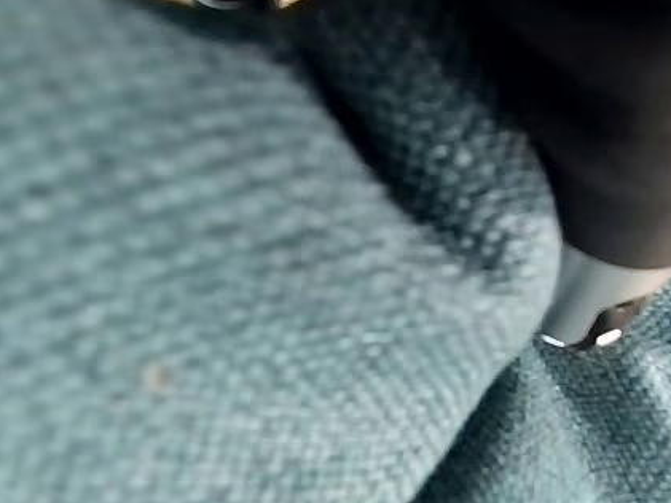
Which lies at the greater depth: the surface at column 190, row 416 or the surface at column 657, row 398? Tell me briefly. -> Farther: the surface at column 657, row 398
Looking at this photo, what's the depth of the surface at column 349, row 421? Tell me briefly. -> 2.5 inches.
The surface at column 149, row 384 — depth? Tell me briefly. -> Roughly 2.2 inches from the viewpoint.
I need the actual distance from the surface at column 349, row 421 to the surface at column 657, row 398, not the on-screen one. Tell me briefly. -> Close to 2.3 inches.
